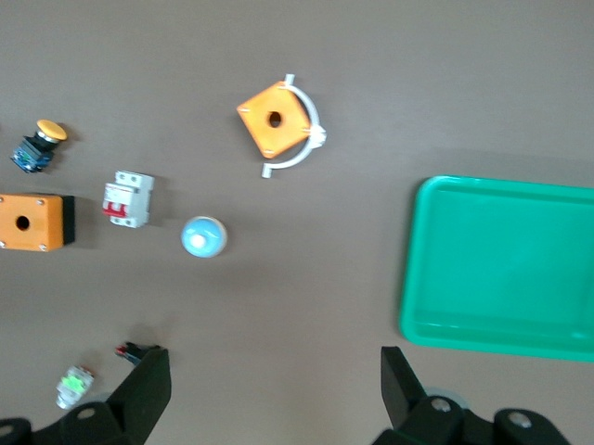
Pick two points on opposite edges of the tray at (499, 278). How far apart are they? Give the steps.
True size ≈ 26.1 cm
Edges: (495, 351), (512, 181)
Apparent size = √((512 - 495)² + (351 - 181)²) = 171 px
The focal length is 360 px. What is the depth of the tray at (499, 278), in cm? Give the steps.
Depth = focal length × true size / apparent size = 360 × 26.1 / 171 = 54.9 cm
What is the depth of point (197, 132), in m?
0.540
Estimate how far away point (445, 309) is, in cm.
56.7
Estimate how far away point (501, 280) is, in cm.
55.7
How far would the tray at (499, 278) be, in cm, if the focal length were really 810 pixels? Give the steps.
Depth = focal length × true size / apparent size = 810 × 26.1 / 171 = 123.6 cm
